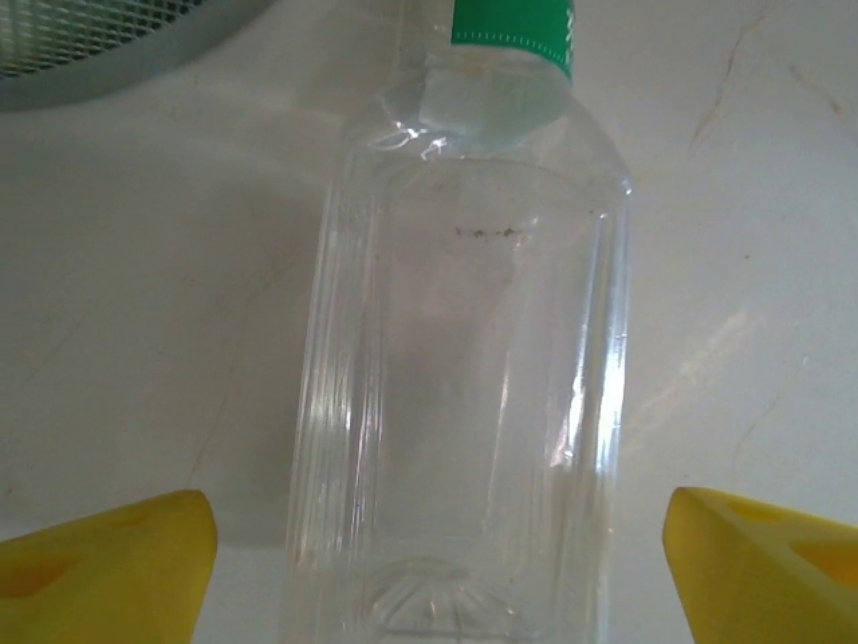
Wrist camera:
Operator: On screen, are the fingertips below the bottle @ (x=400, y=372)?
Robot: Yes.
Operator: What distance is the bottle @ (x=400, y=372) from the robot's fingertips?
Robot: It measures 4.9cm.
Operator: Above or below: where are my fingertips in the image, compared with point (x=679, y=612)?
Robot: The fingertips appear above point (x=679, y=612) in the image.
